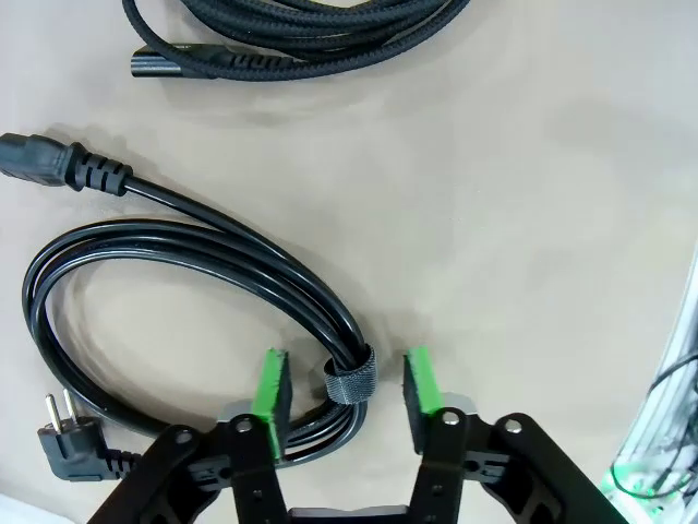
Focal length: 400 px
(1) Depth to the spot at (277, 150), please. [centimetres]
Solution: Approximately 13 centimetres.
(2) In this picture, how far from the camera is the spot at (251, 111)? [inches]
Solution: Roughly 5 inches.
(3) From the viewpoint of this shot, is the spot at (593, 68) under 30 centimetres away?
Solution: Yes
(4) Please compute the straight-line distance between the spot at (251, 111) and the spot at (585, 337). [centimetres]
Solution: They're about 17 centimetres apart.
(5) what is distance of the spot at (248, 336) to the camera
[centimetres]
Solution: Maybe 16 centimetres.
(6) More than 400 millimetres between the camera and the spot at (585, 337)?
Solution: No
